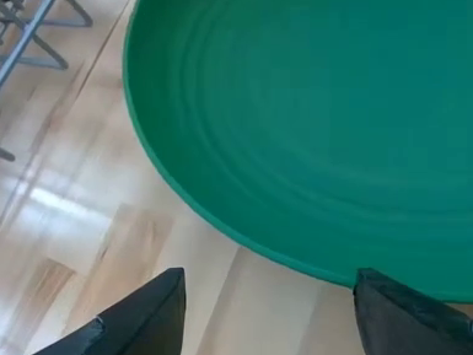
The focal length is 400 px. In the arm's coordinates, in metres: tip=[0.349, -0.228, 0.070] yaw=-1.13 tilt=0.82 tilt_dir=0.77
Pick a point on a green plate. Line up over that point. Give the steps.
Green plate: pixel (380, 125)
Spot straight below the gripper: (315, 324)
Error right in the image ~ 0.040 m
Error up in the image ~ 0.084 m
Image right, in the arm's axes = (cos(yaw), sin(yaw)) = (cos(-1.13), sin(-1.13)) = (0.427, -0.904)
Image up, in the arm's axes = (-sin(yaw), cos(yaw)) = (0.904, 0.427)
Move = error right * image right + error up * image up = 0.040 * (0.427, -0.904) + 0.084 * (0.904, 0.427) = (0.093, 0.000) m
New position = tip + move = (0.349, -0.228) + (0.093, 0.000) = (0.442, -0.228) m
Distance to move = sqrt(0.093**2 + 0.000**2) = 0.093 m
Already lined up (within 0.02 m)? 0.093 >= 0.02, so no
